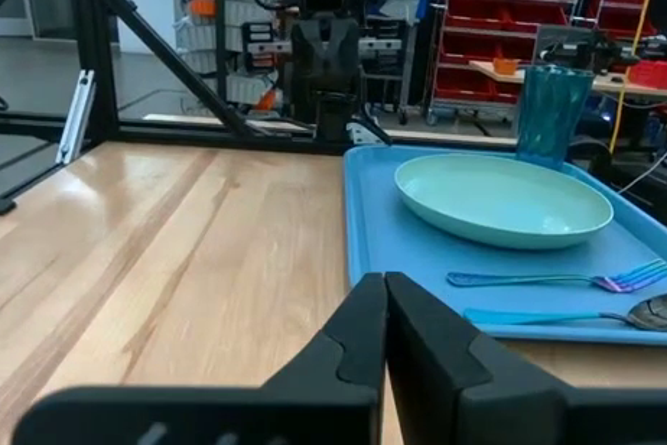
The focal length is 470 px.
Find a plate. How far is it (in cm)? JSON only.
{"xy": [503, 194], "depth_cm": 61.0}
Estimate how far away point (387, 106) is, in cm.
402.8
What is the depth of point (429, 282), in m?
0.416
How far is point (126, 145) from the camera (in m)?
0.702
